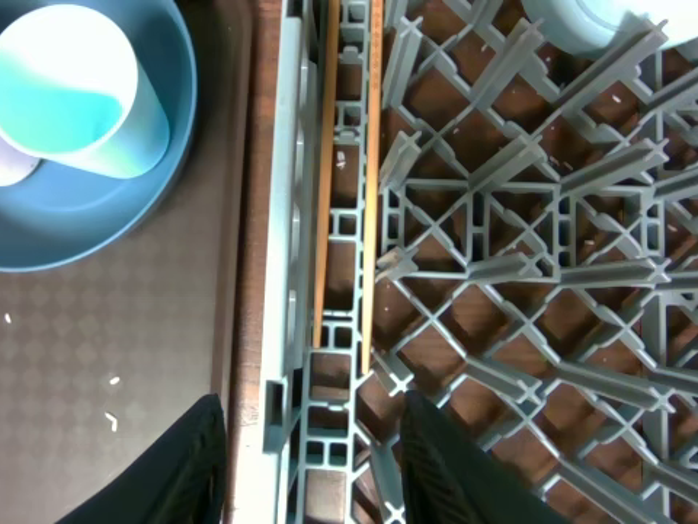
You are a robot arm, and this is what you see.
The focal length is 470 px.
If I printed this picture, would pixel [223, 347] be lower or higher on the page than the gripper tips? Higher
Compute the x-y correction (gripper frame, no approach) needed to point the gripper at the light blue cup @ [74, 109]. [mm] 137 mm to the left and 36 mm up
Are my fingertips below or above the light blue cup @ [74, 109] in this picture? Below
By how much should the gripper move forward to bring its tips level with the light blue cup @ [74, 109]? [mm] Approx. 221 mm
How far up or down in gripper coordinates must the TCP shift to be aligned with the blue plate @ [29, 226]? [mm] 36 mm down
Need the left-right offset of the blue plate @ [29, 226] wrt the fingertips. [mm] 178 mm to the left
